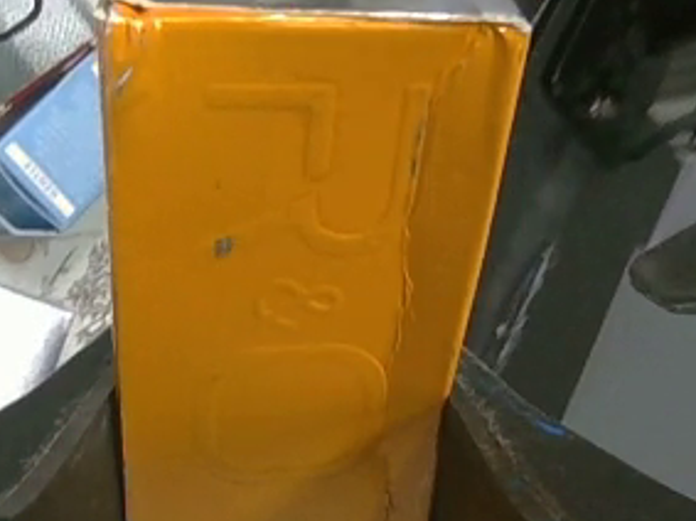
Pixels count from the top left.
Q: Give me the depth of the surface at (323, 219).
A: 9.8 cm.
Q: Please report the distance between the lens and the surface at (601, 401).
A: 50.1 cm.
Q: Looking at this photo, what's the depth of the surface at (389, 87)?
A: 9.1 cm.
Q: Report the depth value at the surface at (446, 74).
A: 9.1 cm.
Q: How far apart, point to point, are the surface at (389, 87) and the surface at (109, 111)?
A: 2.7 cm.
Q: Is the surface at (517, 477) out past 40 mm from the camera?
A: Yes.
